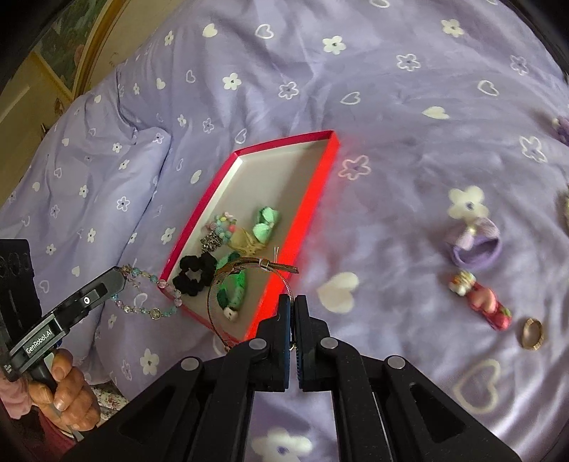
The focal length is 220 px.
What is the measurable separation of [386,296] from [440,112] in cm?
25.1

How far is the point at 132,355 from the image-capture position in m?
0.265

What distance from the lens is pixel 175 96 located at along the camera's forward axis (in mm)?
457

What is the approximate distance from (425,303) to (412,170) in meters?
0.142

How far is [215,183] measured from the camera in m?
0.369

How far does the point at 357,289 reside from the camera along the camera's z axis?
0.172 meters

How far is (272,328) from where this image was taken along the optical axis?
0.310 ft

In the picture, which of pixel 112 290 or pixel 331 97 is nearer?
pixel 112 290

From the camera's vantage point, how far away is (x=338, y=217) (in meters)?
0.224

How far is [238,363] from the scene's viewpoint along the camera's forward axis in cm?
6.7

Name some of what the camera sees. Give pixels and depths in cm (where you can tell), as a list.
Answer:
- pink clip (483, 302)
- lilac scrunchie (476, 245): 12.2 cm
- bead bracelet (142, 284)
- gold ring (532, 332)
- brown watch strap (249, 263): 13.2 cm

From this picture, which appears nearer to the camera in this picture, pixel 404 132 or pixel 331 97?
pixel 404 132

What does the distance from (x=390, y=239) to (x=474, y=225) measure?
79 mm

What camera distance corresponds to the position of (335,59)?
0.297 meters

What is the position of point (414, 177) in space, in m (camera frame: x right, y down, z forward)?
(0.130, -0.068, 0.193)

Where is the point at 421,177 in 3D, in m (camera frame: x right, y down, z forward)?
(0.135, -0.067, 0.188)

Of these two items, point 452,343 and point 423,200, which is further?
point 423,200

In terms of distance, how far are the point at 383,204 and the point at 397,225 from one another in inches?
1.18
